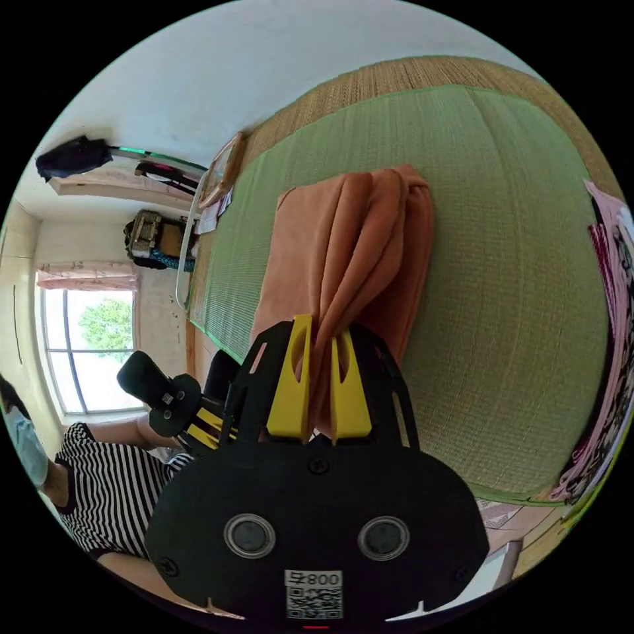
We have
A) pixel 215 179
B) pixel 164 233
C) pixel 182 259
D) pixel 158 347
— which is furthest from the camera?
pixel 158 347

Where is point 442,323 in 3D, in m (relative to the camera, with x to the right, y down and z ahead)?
(0.145, 0.002, 0.191)

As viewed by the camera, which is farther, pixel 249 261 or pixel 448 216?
pixel 249 261

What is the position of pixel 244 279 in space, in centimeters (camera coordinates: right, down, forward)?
(-21.5, -11.8, 49.2)

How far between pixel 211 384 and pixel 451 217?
72.3cm

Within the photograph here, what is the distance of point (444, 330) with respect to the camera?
0.620 feet

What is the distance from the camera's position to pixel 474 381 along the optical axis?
0.161 meters

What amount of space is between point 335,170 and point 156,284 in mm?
3101

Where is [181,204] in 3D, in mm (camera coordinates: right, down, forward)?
(-1461, -1233, 1390)

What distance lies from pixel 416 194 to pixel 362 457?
10.36 inches

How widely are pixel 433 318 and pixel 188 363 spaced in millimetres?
3692

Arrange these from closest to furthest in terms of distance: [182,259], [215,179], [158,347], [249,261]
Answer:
[249,261]
[215,179]
[182,259]
[158,347]

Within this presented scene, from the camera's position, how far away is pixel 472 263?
166 millimetres

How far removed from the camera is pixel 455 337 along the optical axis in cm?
18.0

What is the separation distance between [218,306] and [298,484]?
0.679 metres

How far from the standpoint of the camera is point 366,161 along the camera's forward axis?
0.823 ft

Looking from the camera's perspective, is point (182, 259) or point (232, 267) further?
point (182, 259)

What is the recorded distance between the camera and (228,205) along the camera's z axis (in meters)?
0.622

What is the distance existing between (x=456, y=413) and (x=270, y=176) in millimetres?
679

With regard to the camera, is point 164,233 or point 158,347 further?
point 158,347

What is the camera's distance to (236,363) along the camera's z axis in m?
0.538

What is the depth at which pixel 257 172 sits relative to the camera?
1.595 feet

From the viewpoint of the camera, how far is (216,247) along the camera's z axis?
2.204 feet
